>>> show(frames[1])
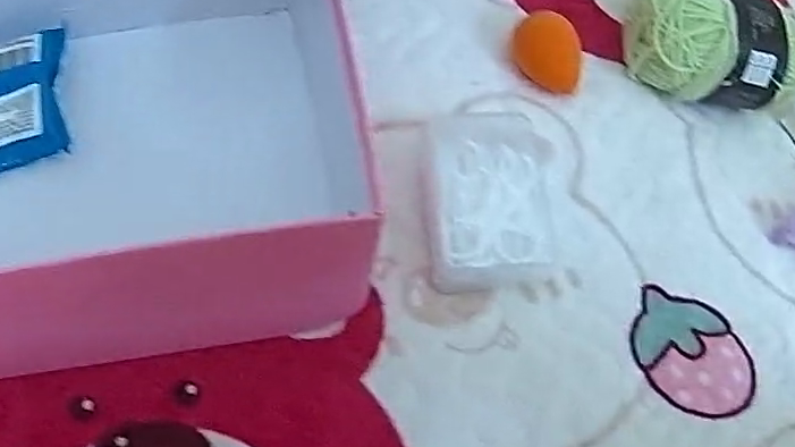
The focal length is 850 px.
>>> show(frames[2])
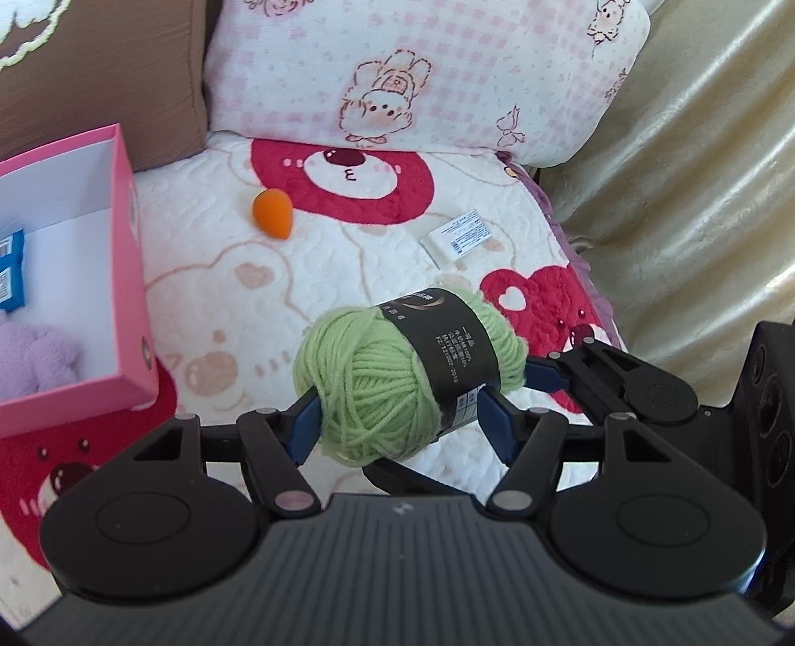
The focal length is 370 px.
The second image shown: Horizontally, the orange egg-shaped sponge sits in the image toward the left.
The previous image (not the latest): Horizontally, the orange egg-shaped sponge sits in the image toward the right.
